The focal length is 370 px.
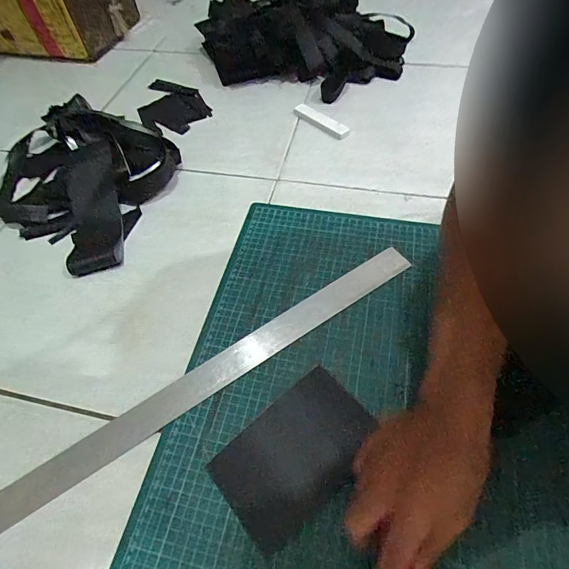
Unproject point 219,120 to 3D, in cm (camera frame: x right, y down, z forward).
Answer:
(-12.1, -30.7, 69.7)

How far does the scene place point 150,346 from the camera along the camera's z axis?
1.473 ft

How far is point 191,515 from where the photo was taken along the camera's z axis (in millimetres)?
345

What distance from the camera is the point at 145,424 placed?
392mm

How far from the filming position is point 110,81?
35.34 inches

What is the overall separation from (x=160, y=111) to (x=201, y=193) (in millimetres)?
230

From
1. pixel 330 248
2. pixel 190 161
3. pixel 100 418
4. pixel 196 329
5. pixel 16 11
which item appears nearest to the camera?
pixel 100 418

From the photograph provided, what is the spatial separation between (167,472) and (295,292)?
0.242 meters

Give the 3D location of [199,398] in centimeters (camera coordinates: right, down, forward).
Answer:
(-9.2, 12.4, 40.4)

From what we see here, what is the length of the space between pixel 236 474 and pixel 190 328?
0.177 m

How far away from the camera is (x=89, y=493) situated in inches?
14.26

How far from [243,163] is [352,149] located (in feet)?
0.614

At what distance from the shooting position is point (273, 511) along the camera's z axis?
347 mm

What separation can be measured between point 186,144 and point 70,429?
46.8 centimetres

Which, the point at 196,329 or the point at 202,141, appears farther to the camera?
the point at 202,141

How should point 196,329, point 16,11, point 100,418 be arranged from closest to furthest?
point 100,418 → point 196,329 → point 16,11

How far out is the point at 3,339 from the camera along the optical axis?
0.462 m

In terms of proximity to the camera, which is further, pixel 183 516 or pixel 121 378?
pixel 121 378

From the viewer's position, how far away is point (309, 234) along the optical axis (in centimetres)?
52.6

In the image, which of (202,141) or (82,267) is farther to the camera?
(202,141)

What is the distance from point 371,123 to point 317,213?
0.820 feet

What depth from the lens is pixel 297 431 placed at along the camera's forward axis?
1.260 ft

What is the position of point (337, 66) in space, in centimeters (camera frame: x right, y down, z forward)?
(10.2, -42.3, 72.2)
